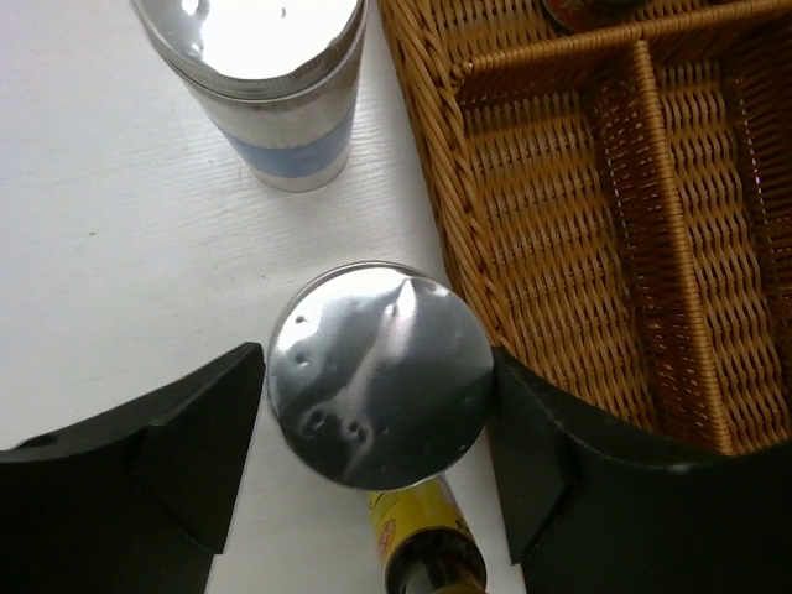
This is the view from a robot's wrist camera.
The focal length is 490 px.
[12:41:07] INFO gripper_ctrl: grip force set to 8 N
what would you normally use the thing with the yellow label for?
it's a bottle, so it's used for holding and pouring a liquid.
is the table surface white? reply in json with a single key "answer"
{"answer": "yes"}
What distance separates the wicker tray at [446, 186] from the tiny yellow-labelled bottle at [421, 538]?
About 13.9 centimeters
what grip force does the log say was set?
8 N
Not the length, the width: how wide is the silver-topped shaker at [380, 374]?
About 5.7 centimeters
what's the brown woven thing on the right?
a wicker basket with dividers
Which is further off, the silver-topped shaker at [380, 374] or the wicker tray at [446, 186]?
The wicker tray
